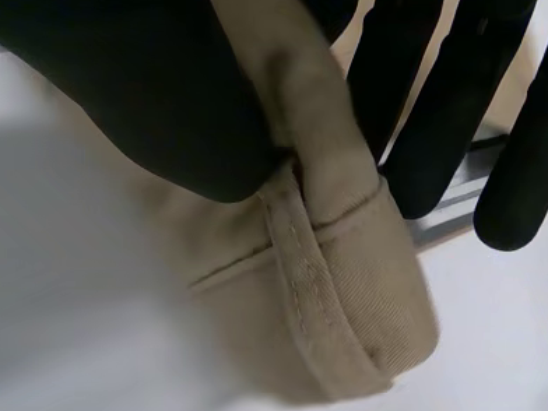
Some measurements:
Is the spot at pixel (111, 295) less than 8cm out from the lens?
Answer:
No.
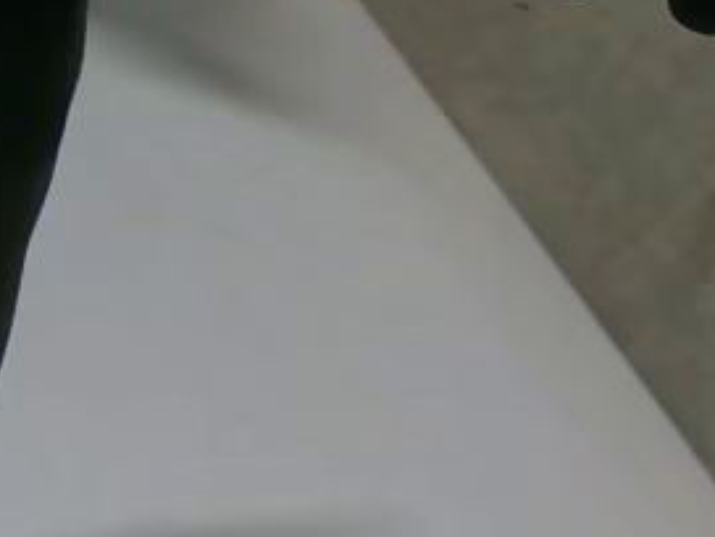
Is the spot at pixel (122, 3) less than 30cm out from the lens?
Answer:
No.
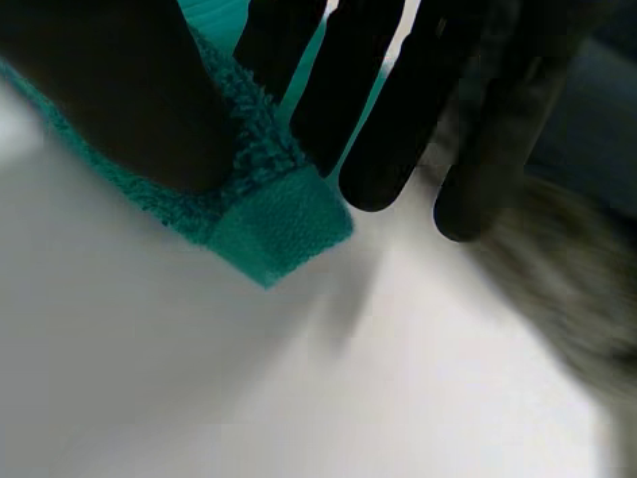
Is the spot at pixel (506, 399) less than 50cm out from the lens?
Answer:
Yes.
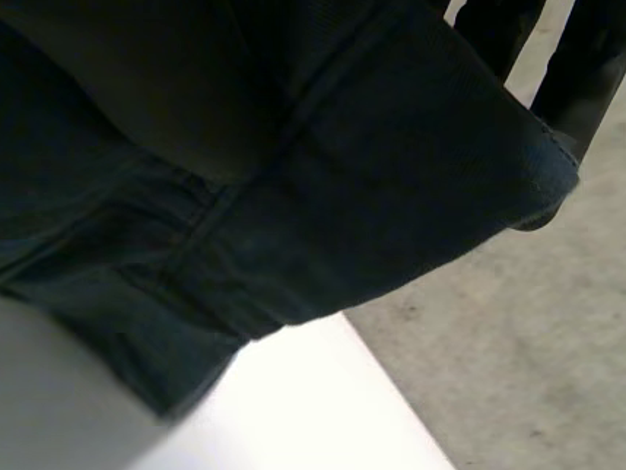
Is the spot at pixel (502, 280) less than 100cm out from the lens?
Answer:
Yes.
